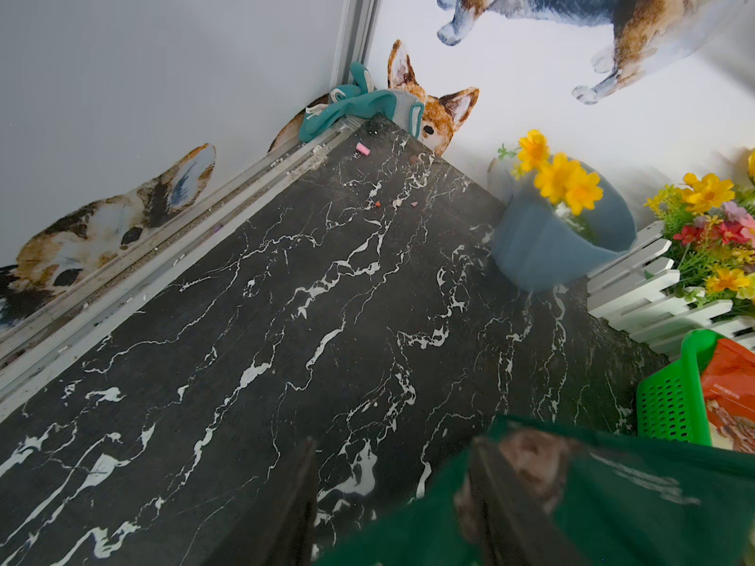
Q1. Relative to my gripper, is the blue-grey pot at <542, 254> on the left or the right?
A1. Right.

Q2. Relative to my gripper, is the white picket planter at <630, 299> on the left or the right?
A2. Right.

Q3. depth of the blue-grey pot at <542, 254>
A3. Approx. 36.4 cm.

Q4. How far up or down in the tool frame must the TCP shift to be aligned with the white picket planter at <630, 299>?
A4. 12.5 cm down.

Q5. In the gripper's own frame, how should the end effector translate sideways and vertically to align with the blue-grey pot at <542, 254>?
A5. 16.4 cm right, then 5.5 cm down.

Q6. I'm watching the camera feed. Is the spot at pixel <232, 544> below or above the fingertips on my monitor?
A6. Below.

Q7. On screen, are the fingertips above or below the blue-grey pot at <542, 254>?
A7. Below.

